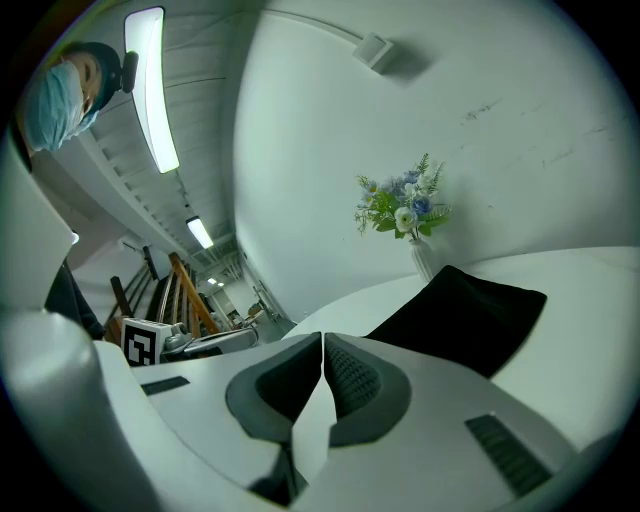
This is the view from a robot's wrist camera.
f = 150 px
Of the spot at (445,250) and the spot at (205,252), the one in front from the camera's view is the spot at (445,250).
Looking through the camera, the spot at (196,232) is about 6.5 feet away.
In this image, the depth of the spot at (223,176) is roughly 6.0 feet.
Looking at the spot at (383,273) and the spot at (192,173), the one further back is the spot at (192,173).
The spot at (331,251) appears at a camera distance of 2.5 feet.
A string stretched from the spot at (223,176) to the spot at (331,251) would measure 7.1 feet.
Between the spot at (383,273) and the spot at (192,173), the distance is 7.8 feet.
